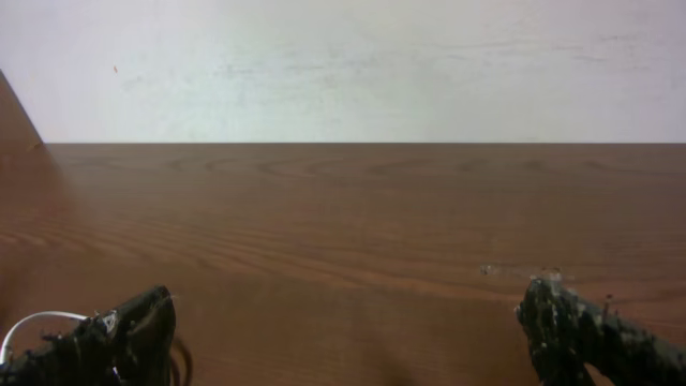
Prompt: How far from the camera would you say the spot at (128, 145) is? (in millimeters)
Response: 791 mm

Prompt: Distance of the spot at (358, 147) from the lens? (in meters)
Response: 0.613 m

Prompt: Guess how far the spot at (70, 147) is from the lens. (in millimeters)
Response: 831 mm

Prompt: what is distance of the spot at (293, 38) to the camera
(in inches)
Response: 22.2 in

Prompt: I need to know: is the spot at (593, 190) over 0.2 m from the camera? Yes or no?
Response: yes

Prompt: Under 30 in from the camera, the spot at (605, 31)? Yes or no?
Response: yes

